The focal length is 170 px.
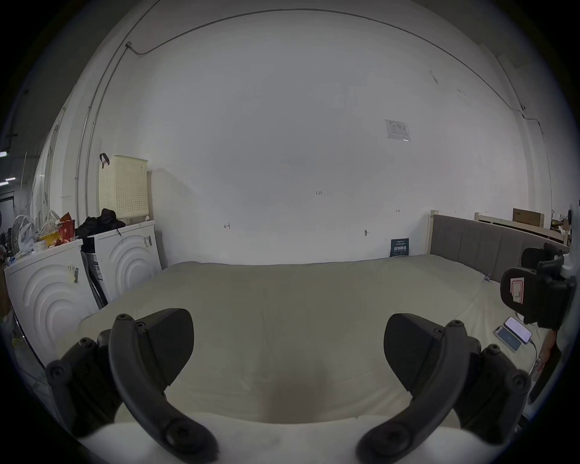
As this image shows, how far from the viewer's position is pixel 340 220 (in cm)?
111.8

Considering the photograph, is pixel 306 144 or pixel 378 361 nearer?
pixel 378 361

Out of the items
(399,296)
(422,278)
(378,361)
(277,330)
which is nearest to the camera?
(378,361)

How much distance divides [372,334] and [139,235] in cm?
138.2

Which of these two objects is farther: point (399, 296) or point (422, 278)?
point (422, 278)

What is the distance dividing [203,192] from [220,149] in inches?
12.88

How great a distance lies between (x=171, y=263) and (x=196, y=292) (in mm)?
721

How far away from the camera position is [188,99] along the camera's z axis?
960 millimetres

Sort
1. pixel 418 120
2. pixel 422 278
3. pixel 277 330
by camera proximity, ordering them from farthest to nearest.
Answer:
pixel 418 120, pixel 422 278, pixel 277 330

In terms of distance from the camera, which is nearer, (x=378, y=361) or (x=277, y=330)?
(x=378, y=361)

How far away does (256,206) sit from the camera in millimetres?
1112

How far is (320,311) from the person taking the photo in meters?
0.584

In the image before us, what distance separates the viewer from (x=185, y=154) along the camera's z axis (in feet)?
3.451

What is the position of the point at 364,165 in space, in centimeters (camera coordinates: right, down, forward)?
(50.8, -46.2, 105.1)

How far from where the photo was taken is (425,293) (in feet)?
1.880

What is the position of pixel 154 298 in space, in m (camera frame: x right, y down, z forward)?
(-0.657, 0.317, 0.613)

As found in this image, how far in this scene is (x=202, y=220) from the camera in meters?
1.135

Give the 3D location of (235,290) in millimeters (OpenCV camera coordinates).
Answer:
(-263, 276, 767)

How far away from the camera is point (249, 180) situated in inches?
42.68

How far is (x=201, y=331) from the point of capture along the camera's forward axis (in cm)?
46.2

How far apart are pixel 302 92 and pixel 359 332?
1.418 m

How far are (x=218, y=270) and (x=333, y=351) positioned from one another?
85.8 cm

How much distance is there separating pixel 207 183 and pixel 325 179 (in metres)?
0.813
